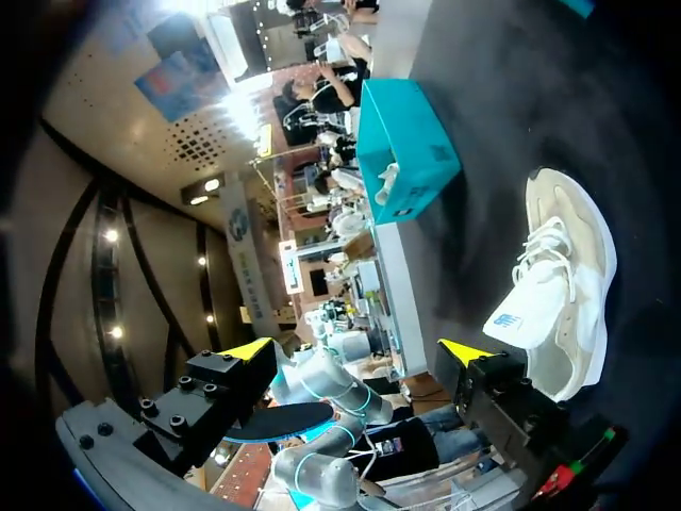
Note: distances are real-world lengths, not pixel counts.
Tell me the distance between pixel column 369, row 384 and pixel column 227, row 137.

688 cm.

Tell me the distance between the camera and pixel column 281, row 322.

731 cm.

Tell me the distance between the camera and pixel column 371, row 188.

77 cm.

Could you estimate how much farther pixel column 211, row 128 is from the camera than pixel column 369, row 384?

261 cm.

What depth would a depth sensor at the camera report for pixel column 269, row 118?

501 cm.

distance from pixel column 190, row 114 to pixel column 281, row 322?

739 cm.

